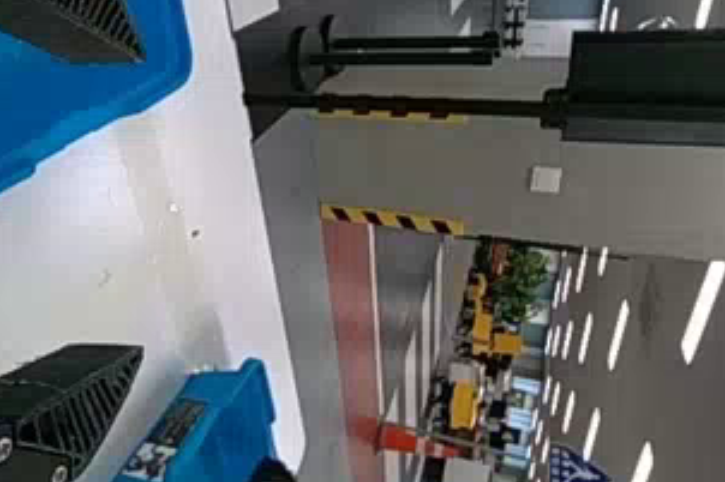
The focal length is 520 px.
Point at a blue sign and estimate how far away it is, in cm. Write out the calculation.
Pixel: (574, 471)
Edge pixels: (550, 470), (603, 470)
Apparent size = 603 − 550 = 53 px
Actual size ≈ 40.6 cm
Depth = focal length × actual size / apparent size = 520 × 40.6 / 53 = 398.3 cm
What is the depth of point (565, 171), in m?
2.332
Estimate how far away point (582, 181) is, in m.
2.330
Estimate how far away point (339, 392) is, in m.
3.679
